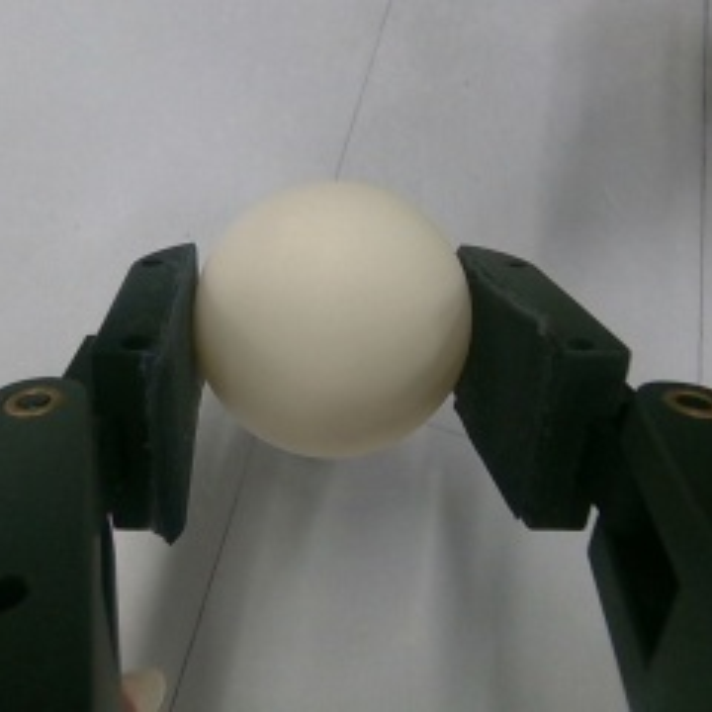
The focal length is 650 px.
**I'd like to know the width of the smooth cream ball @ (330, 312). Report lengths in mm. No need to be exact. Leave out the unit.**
34

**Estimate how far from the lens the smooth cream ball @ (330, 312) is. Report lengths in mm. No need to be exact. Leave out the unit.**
71

